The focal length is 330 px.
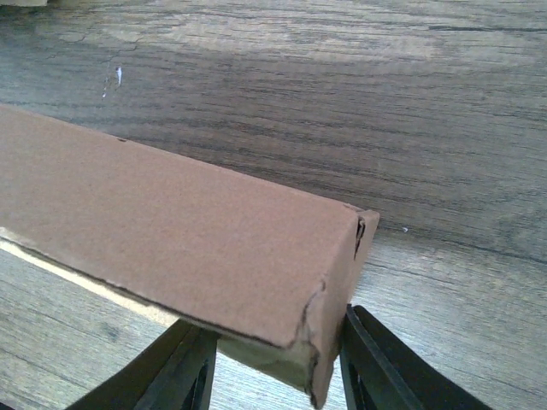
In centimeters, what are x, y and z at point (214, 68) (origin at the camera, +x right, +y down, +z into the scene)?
(-3.4, -8.2, 20.1)

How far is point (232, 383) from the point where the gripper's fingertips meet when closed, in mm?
132

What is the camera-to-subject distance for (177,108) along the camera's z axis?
0.209m

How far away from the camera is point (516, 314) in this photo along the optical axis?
6.16 inches

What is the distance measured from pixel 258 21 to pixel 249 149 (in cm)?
7.4

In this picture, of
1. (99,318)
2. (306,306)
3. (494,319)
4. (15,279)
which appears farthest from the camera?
(15,279)

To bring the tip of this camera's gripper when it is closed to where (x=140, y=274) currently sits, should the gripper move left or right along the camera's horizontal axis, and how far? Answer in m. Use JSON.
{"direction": "left", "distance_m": 0.033}

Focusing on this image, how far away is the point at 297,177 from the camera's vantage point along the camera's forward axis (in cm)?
18.7

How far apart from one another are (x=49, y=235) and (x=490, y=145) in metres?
0.183

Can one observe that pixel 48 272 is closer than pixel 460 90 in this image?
No

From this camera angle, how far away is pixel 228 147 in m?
0.199

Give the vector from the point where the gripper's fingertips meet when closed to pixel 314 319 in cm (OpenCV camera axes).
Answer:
(0.7, -1.0, -2.4)

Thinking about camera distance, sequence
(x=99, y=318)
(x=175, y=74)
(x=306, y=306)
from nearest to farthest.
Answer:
(x=306, y=306) → (x=175, y=74) → (x=99, y=318)

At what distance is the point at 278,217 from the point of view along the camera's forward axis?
0.091 meters

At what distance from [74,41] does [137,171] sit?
18.9cm

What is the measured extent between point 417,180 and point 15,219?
0.543ft

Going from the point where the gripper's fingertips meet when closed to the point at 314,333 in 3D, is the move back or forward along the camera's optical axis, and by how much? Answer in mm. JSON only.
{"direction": "back", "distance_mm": 25}

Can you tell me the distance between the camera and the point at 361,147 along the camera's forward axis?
0.578ft

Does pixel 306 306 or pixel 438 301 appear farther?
pixel 438 301

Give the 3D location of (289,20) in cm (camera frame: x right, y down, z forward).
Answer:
(1.0, -10.4, 18.6)

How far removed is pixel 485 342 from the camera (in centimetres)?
16.0

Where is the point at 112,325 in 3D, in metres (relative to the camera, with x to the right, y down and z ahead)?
(-0.110, 0.083, 0.227)

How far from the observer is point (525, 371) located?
15.6cm

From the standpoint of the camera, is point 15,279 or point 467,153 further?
point 15,279

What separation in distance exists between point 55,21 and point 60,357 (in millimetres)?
244

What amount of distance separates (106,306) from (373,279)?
178mm

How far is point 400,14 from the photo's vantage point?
0.555ft
